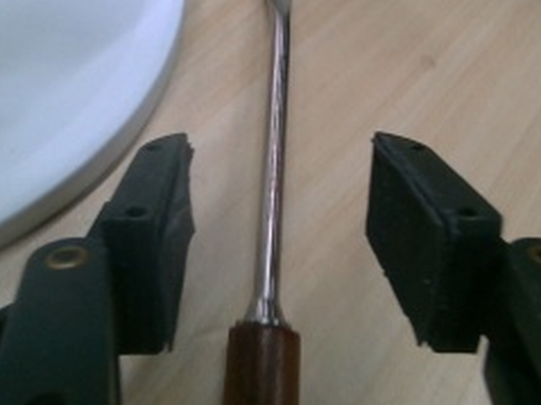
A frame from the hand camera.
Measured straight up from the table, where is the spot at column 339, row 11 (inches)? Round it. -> 0 inches
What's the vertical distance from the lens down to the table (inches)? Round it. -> 5 inches
